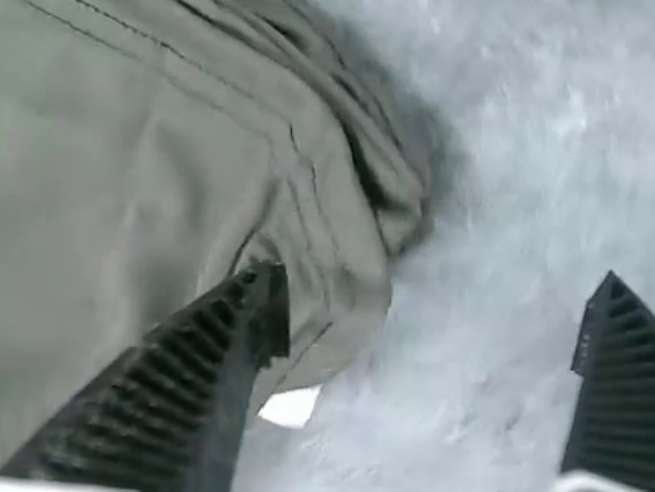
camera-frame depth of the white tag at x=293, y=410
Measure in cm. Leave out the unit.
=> 21.4
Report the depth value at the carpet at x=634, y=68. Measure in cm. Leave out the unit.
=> 16.8
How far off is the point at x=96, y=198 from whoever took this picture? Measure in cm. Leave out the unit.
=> 19.4
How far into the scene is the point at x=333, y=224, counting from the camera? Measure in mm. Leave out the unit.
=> 189
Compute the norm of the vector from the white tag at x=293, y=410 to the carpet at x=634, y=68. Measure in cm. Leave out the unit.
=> 13.7
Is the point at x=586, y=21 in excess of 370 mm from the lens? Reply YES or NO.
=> NO
